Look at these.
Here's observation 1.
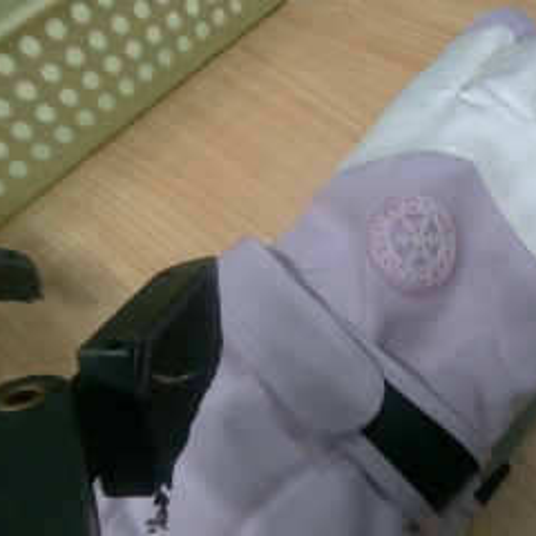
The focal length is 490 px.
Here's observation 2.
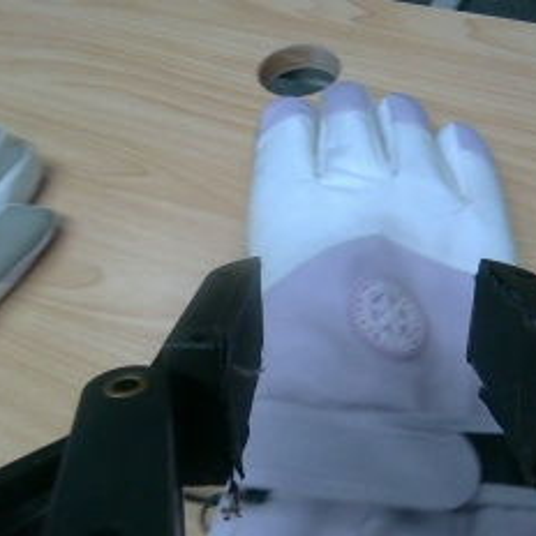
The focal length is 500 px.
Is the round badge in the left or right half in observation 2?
right

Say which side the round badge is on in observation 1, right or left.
right

